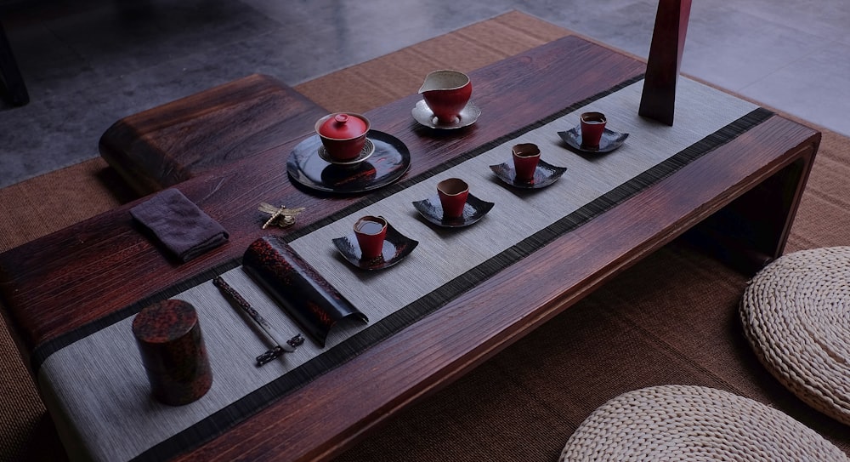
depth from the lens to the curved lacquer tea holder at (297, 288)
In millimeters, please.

1398 millimeters

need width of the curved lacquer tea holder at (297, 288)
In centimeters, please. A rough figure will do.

6 centimeters

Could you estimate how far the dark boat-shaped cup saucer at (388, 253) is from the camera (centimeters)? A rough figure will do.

148 centimeters

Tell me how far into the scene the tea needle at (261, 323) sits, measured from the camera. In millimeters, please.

1375 millimeters

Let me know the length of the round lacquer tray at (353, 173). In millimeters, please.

180 millimeters

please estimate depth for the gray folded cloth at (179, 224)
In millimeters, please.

1520 millimeters

